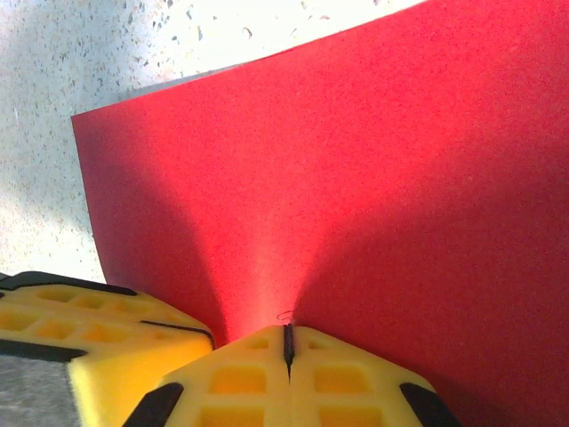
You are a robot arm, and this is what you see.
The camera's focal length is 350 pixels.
Please tell me whether the surface at (76, 40) or the surface at (300, 299) is farther from the camera. Answer in a sentence.
=> Of the surface at (76, 40) and the surface at (300, 299), the one sitting further away is the surface at (76, 40).
Give me the depth of the surface at (93, 316). Answer in m. Answer in a sentence.
=> Measured from the camera, the surface at (93, 316) is 0.101m away.
Would you say the surface at (60, 279) or the surface at (75, 370) is farther from the camera? Answer in a sentence.
=> Of the two, the surface at (60, 279) and the surface at (75, 370), the farther is the surface at (60, 279).
Say which is more distant from the camera: the surface at (257, 221) or the surface at (438, 66). Answer in a sentence.
=> From the camera's viewpoint, the farther of the surface at (257, 221) and the surface at (438, 66) is the surface at (257, 221).
